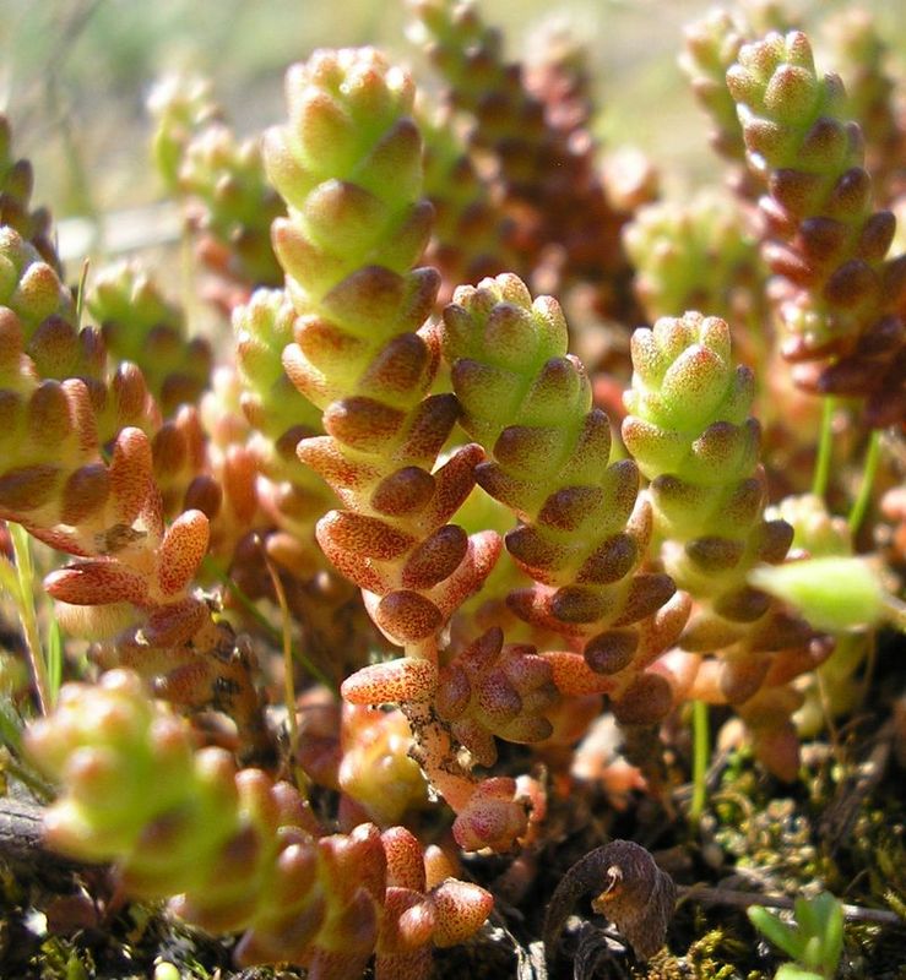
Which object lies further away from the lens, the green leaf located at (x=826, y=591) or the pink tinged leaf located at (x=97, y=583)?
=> The pink tinged leaf.
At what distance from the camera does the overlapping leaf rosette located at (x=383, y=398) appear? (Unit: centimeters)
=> 9.3 cm.
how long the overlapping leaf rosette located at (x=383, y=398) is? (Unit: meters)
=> 0.042 m.
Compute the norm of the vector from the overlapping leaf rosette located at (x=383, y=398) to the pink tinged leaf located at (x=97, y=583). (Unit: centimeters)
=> 2.0 cm.
